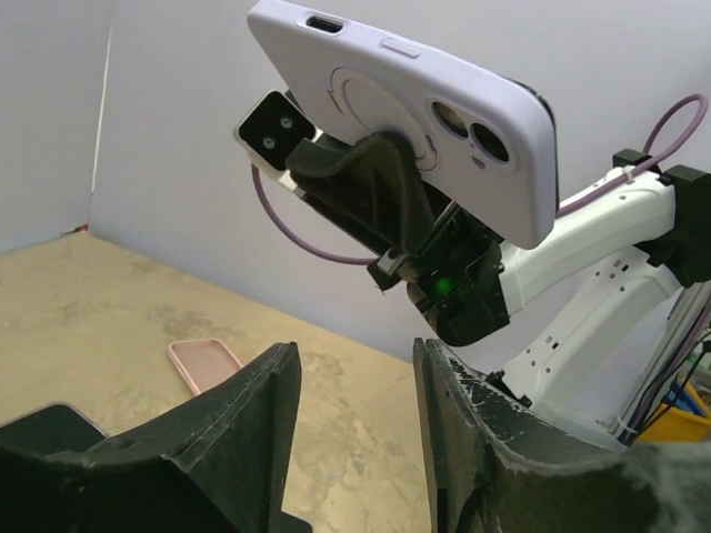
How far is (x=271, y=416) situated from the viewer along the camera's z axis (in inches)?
4.46

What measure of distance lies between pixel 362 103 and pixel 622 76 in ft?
1.985

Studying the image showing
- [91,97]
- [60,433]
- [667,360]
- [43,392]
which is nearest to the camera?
[60,433]

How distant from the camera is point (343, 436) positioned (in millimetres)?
589

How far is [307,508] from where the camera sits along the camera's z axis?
47.7cm

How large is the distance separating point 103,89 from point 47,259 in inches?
12.12

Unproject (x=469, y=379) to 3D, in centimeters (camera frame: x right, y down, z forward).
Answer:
(2.6, 2.5, 10.5)

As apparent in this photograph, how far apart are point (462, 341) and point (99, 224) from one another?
79.9 cm

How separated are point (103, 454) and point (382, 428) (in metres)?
0.594

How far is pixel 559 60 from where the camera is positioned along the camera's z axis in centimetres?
65.1

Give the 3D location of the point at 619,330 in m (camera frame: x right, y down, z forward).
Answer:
(0.263, 0.064, 0.457)

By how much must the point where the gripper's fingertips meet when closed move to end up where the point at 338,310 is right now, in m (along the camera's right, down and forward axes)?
(-0.030, 0.051, 0.700)

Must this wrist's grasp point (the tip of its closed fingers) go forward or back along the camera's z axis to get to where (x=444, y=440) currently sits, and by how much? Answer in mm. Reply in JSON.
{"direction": "back", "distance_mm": 46}

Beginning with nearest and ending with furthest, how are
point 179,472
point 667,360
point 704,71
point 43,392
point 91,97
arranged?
point 179,472 < point 43,392 < point 704,71 < point 667,360 < point 91,97

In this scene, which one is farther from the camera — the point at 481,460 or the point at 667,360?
the point at 667,360

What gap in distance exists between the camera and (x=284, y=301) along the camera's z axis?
0.868 m

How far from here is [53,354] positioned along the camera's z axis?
1.878 feet

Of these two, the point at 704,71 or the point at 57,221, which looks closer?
the point at 704,71

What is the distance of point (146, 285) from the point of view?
0.778 metres

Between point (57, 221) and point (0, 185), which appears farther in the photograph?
point (57, 221)

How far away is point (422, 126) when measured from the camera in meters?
0.173

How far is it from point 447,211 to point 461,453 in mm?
193

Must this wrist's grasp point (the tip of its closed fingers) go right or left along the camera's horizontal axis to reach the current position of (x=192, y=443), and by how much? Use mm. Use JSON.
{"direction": "left", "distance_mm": 26}

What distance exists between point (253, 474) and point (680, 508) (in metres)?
0.085

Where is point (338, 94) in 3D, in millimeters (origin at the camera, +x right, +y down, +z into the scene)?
(-7, -74, 207)

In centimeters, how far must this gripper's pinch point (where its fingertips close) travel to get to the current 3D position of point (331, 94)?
12.2

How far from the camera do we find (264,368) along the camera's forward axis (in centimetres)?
11.5
